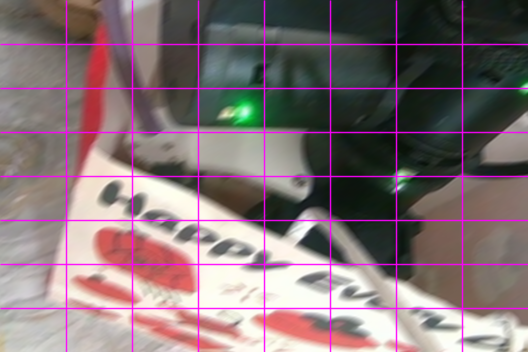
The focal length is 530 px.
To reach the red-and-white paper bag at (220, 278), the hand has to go left.
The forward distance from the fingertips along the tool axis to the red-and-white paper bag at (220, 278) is 11 centimeters.
